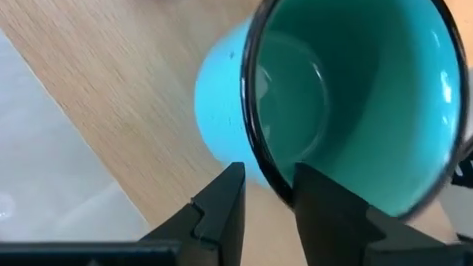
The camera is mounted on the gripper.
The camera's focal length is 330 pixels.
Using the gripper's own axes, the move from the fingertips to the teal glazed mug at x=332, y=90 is 4.8 centimeters right, 0.3 centimeters up and 10.3 centimeters forward.
